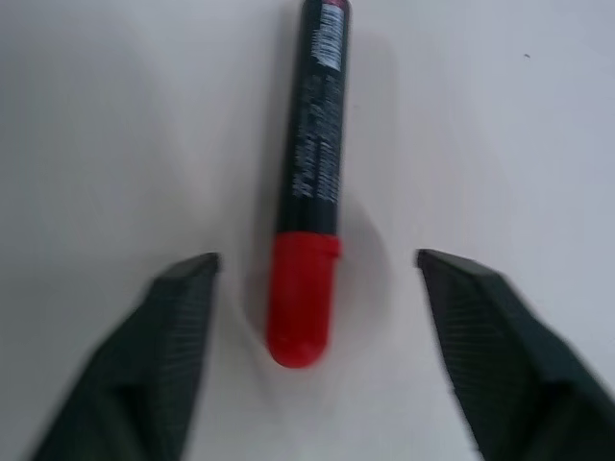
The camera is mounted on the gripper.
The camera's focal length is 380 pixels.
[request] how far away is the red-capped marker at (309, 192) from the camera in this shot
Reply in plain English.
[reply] 10.0 cm from the camera.
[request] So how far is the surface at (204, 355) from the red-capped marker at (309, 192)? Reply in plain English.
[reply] approx 4.8 cm
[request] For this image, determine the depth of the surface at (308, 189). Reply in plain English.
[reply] 10.0 cm.
